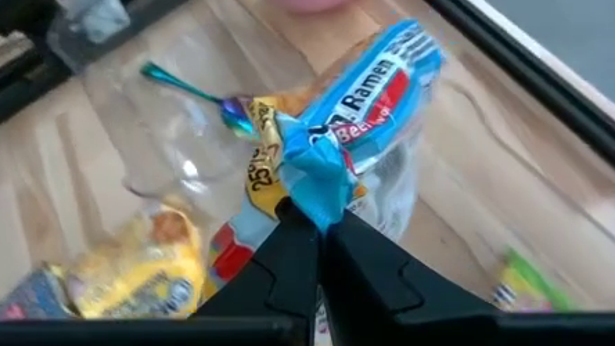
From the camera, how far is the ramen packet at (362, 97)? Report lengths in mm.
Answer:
121
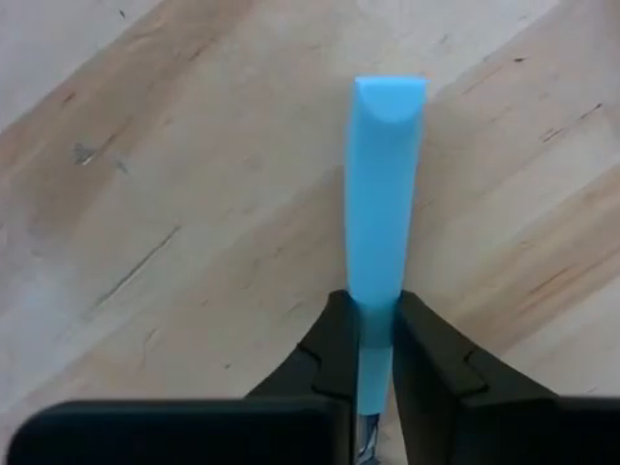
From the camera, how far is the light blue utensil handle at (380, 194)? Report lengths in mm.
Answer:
82
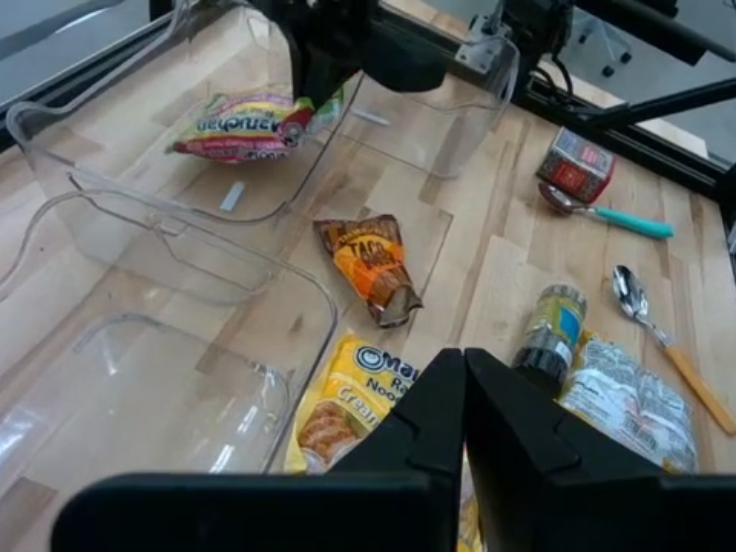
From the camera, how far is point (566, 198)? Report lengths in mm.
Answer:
582
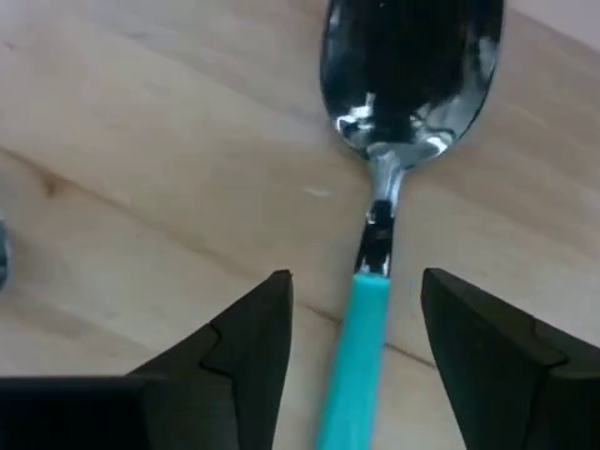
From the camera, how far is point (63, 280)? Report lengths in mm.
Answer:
137
